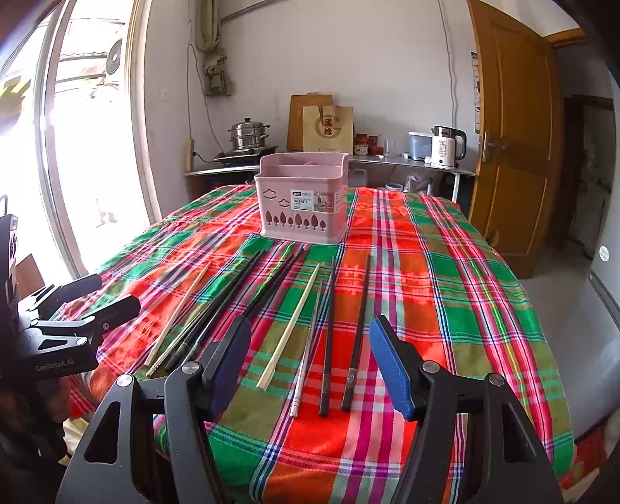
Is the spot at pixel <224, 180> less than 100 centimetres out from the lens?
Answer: no
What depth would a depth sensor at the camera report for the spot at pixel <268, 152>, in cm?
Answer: 148 centimetres
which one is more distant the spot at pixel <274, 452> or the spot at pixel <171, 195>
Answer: the spot at pixel <171, 195>
